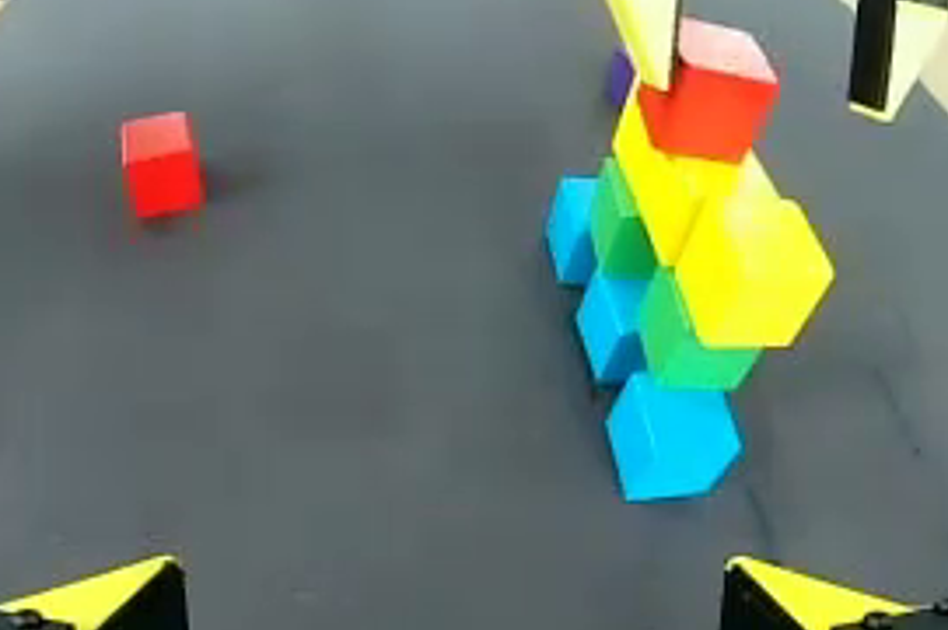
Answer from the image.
Q: If the camera pans left, does the red cube @ (159, 141) leave the frame later or earlier than whatever is at the centre right now?
A: later
Q: A tool is carried from the blue cube @ (673, 439) straight over to the red cube @ (159, 141). Does it head left or right in the picture?
A: left
Q: If this photo were turned upside down, which would then appear lower in it: the red cube @ (159, 141) or the blue cube @ (673, 439)?
A: the red cube
